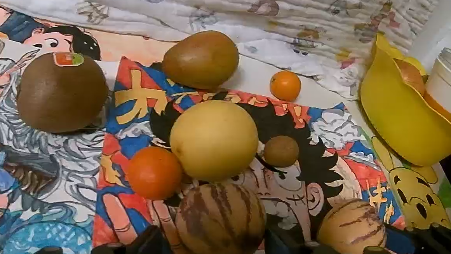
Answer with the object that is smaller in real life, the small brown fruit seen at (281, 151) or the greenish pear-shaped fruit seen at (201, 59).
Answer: the small brown fruit
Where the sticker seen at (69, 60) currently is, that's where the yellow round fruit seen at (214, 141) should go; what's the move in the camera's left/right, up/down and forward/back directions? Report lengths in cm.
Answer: 9.3 centimeters to the left, then 5.3 centimeters up, then 1.4 centimeters back
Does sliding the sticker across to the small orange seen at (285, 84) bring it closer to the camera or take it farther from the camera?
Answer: farther
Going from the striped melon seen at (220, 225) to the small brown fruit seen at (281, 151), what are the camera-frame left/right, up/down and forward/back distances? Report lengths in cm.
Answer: 5.1 centimeters to the right, then 4.0 centimeters up, then 8.7 centimeters forward
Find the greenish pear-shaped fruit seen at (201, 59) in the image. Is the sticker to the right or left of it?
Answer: left
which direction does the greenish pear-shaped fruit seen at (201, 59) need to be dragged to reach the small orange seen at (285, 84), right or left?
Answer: right
